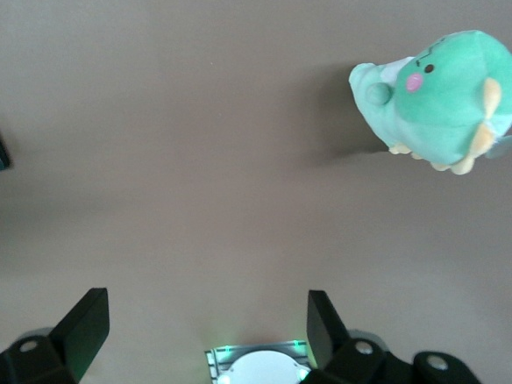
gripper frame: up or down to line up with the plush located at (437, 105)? Move up.
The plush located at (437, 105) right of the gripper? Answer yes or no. yes
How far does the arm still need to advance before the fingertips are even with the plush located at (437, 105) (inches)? I'd say 5.9 in.
